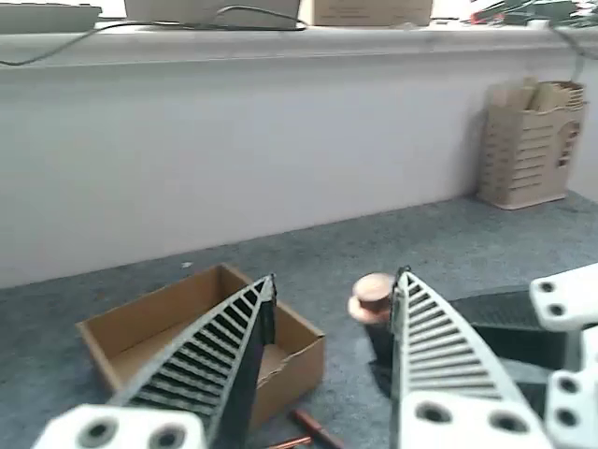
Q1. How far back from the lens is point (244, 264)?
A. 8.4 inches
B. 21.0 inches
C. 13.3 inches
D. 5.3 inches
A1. B. 21.0 inches

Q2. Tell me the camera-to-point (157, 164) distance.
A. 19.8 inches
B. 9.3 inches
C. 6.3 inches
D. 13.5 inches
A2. A. 19.8 inches

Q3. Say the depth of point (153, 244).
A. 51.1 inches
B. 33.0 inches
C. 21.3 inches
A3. C. 21.3 inches

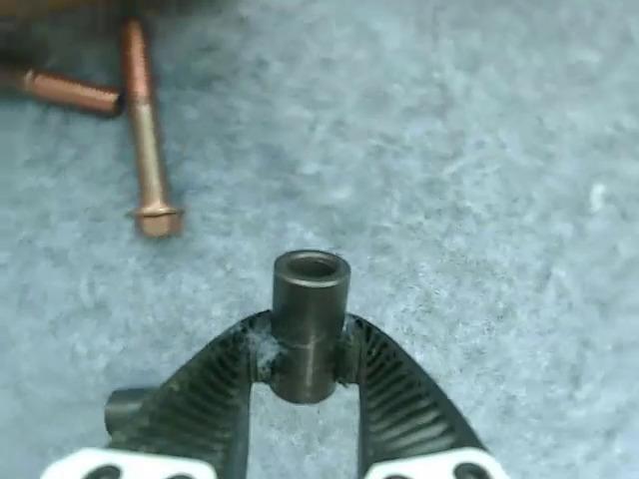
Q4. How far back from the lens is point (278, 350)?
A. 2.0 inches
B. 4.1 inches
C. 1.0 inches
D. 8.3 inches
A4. B. 4.1 inches

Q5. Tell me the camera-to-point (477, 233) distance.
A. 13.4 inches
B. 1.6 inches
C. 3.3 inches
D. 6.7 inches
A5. D. 6.7 inches

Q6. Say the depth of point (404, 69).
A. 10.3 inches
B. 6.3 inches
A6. B. 6.3 inches

